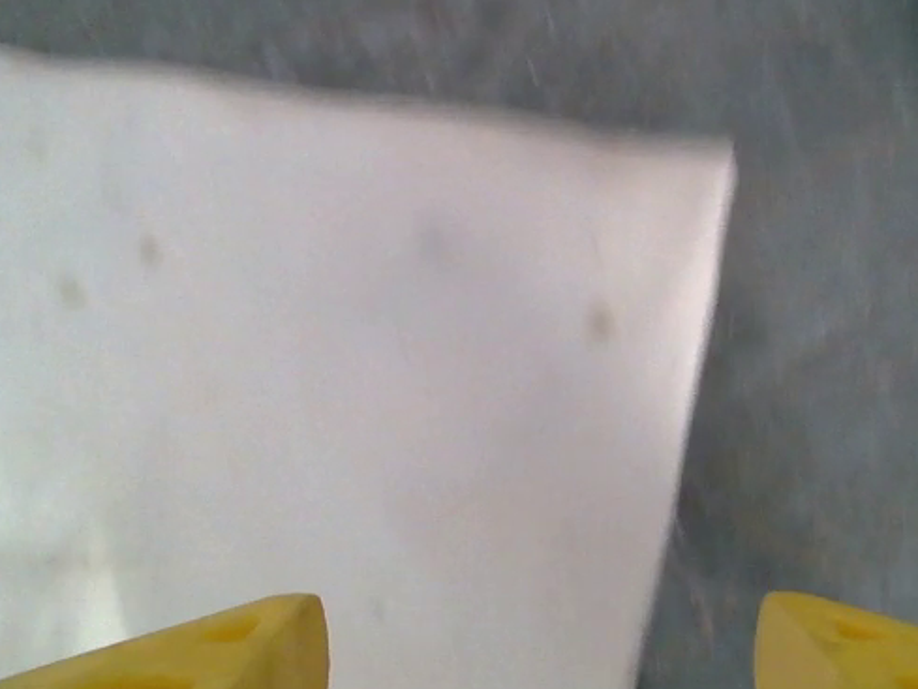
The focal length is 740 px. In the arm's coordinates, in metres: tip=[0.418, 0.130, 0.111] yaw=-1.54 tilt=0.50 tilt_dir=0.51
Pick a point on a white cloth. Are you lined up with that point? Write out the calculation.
White cloth: pixel (357, 352)
Where the gripper would land: (632, 487)
Gap right in the picture ≈ -0.073 m
Gap up in the picture ≈ 0.034 m
Picture right, in the arm's axes = (cos(yaw), sin(yaw)) = (cos(-1.54), sin(-1.54)) = (0.031, -1.000)
Picture up, in the arm's axes = (-sin(yaw), cos(yaw)) = (1.000, 0.031)
Move = gap right * picture right + gap up * picture up = -0.073 * (0.031, -1.000) + 0.034 * (1.000, 0.031) = (0.032, 0.074) m
Goal = tip + move = (0.418, 0.130) + (0.032, 0.074) = (0.450, 0.204) m
Distance to move = sqrt(0.032^2 + 0.074^2) = 0.081 m
Lined up (within 0.02 m)? 0.081 >= 0.02, so no
